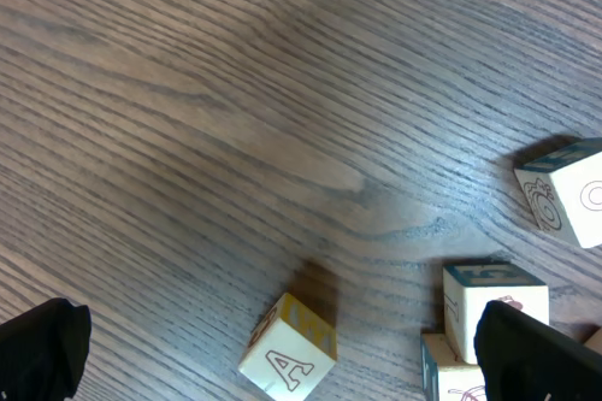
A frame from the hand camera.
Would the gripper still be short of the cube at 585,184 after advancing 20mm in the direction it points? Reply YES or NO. YES
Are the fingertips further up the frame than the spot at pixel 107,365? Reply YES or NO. YES
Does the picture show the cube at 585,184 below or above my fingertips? above
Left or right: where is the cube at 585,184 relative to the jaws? right
